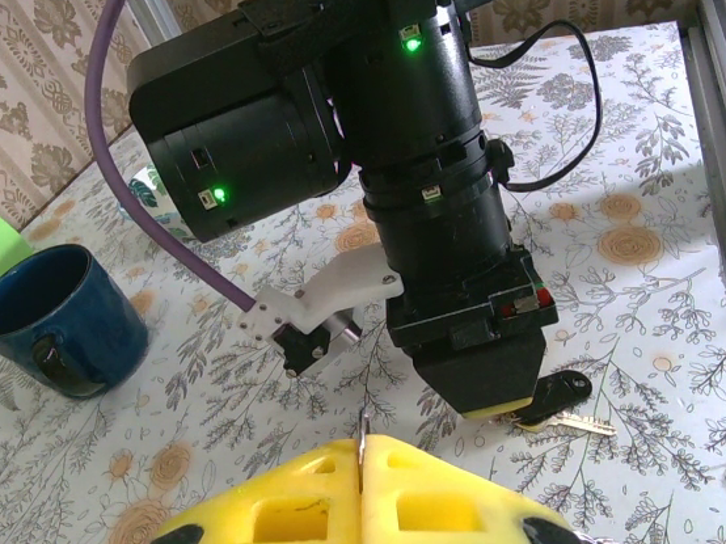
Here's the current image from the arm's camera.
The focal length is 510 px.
Looking at this photo, is the thin key or the leaf-patterned bowl farther from where the picture was taken? -> leaf-patterned bowl
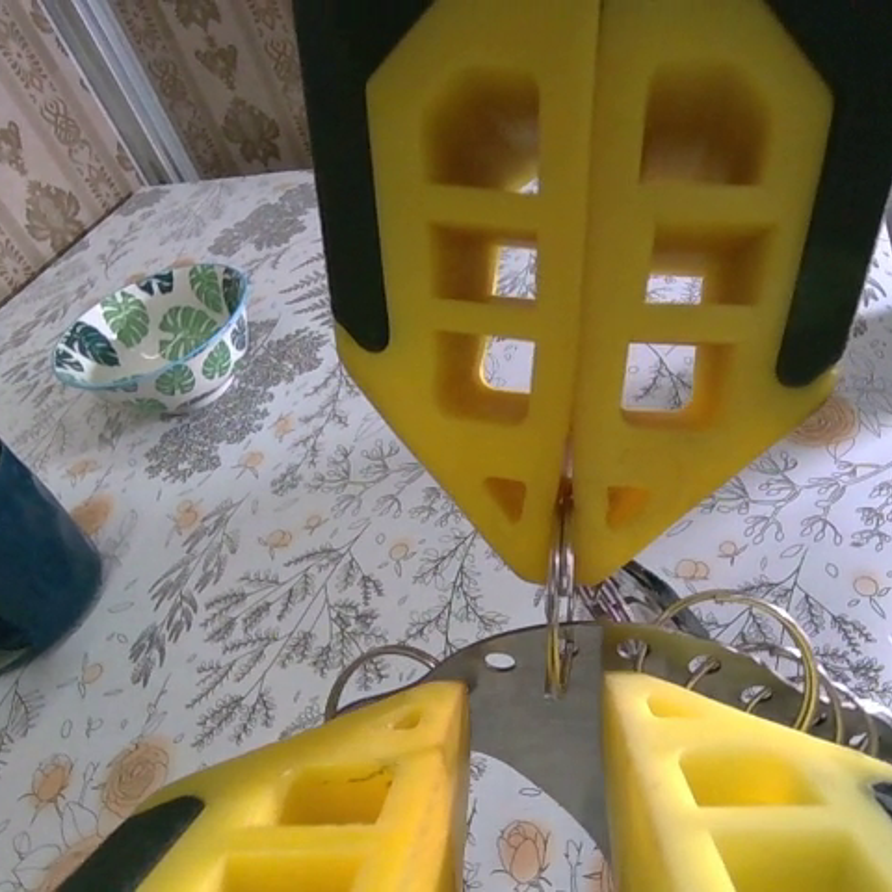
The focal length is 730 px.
Looking at this photo, is the leaf-patterned bowl or the blue mug farther from where the picture was taken? -> leaf-patterned bowl
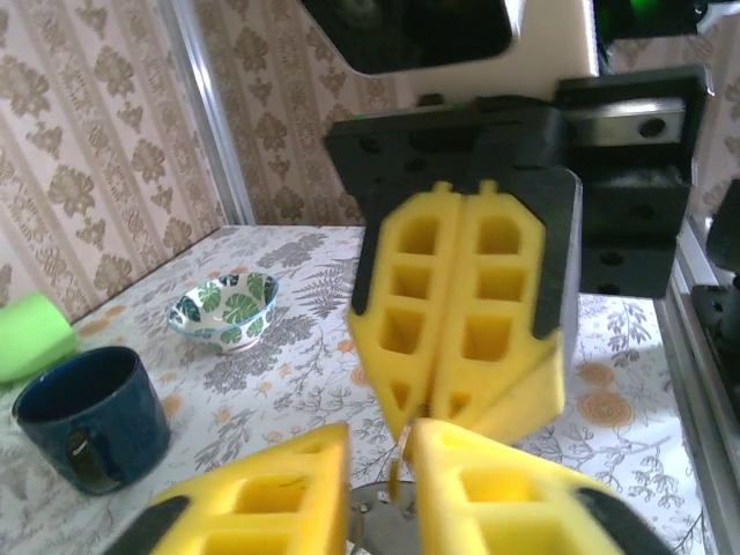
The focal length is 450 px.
Looking at this photo, is the leaf-patterned bowl or the blue mug farther from where the picture was taken? -> leaf-patterned bowl
